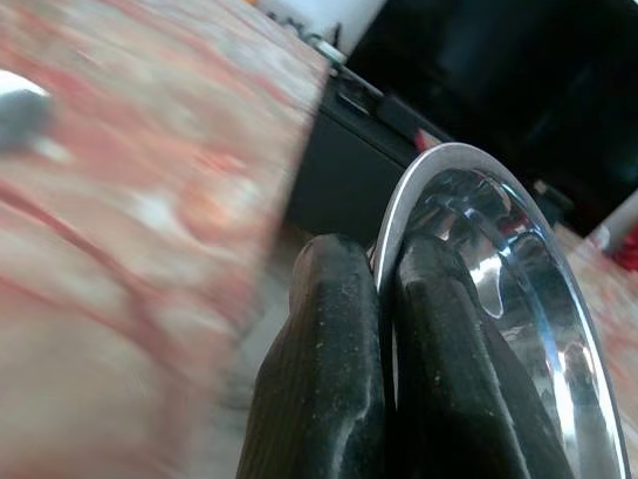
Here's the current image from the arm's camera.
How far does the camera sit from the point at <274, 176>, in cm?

39.1 cm.

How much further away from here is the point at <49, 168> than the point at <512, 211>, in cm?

7.9 cm.

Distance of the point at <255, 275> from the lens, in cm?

28.2 cm.

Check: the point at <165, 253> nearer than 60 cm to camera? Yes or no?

Yes.

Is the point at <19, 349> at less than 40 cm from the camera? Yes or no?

Yes.

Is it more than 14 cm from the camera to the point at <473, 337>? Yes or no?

No.

